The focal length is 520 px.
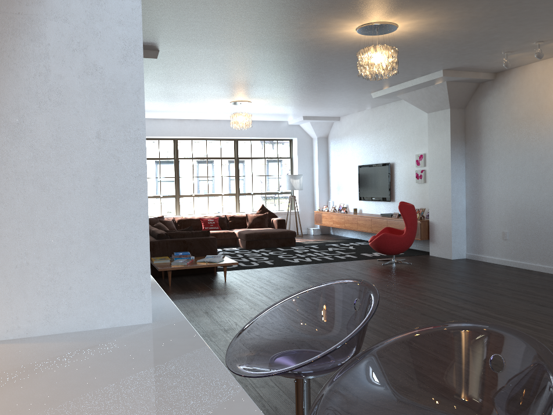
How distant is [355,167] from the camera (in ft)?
40.2

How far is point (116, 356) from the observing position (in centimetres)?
150

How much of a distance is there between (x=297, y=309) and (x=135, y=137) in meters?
0.84

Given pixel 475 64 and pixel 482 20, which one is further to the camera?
pixel 475 64

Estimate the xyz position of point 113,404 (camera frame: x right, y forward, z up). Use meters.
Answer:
(-0.37, 1.16, -0.44)

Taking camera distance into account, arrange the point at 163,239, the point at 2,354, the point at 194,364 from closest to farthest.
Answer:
the point at 194,364 < the point at 2,354 < the point at 163,239

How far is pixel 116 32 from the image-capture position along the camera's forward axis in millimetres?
1775

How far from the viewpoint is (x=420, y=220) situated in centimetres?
932

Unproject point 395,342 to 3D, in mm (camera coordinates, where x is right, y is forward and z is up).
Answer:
(296, 1287, -335)

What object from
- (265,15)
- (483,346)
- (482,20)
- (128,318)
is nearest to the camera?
(483,346)

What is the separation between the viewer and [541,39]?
20.1ft

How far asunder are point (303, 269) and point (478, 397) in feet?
22.7

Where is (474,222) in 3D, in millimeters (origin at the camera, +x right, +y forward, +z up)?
(3313, 8608, -257)

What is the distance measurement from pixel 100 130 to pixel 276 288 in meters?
5.15

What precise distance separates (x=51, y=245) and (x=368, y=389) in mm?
1130

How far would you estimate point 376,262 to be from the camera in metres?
8.63

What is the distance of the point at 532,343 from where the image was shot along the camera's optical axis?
3.48 feet

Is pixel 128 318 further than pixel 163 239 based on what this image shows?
No

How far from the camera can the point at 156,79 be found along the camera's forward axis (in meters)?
7.83

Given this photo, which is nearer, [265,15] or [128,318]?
[128,318]

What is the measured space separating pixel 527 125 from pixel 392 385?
7.29 meters

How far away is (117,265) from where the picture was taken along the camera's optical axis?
1.80 meters

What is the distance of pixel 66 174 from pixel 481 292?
5547mm
